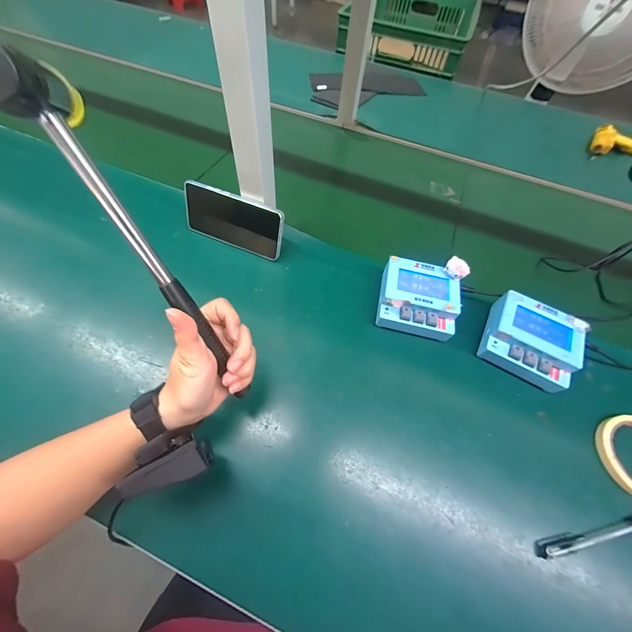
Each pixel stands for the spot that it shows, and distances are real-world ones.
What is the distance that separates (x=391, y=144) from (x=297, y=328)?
0.56 meters

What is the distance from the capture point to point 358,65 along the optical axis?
596 mm

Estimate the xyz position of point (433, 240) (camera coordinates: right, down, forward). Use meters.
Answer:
(0.230, -0.147, 0.541)

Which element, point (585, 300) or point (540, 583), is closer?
point (540, 583)

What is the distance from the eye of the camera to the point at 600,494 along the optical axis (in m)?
0.30

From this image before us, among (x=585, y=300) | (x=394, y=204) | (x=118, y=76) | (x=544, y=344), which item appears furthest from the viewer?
(x=118, y=76)

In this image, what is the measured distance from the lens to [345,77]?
61.9 centimetres

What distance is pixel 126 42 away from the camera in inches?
50.21

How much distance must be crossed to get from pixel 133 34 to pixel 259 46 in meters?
1.61

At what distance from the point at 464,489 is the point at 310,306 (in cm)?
28.5

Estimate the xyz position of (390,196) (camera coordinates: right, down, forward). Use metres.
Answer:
(0.166, -0.266, 0.616)

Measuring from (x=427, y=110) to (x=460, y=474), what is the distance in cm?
88.6

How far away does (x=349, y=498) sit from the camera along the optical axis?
302 millimetres

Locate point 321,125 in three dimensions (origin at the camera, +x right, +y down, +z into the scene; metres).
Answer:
(0.013, -0.486, 0.705)

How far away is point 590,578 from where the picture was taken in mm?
269

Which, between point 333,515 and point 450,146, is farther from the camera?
point 450,146

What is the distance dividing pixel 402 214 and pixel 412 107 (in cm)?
40.4

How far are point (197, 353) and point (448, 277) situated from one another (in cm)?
33.8

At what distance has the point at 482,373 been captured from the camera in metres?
0.37

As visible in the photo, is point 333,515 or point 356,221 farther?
point 356,221

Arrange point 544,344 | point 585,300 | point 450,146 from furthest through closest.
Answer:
point 450,146, point 585,300, point 544,344

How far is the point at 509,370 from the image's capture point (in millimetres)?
366

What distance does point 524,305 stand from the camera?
1.226 feet
